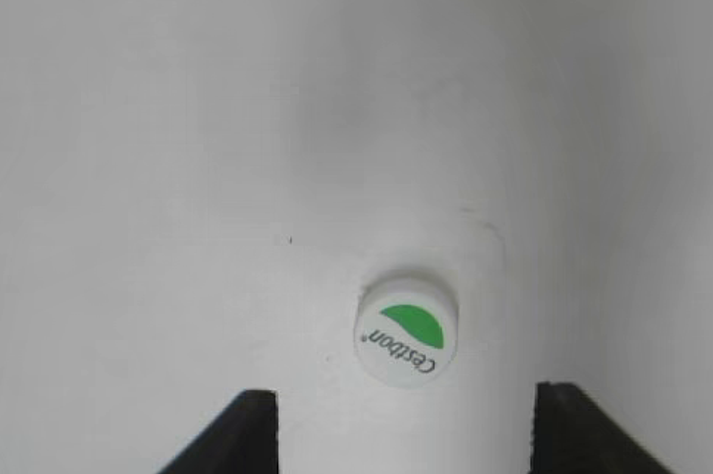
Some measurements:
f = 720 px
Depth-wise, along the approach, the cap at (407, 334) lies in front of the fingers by 81 mm.
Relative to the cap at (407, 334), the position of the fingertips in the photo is lower.
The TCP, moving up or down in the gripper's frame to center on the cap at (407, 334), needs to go 23 mm down.
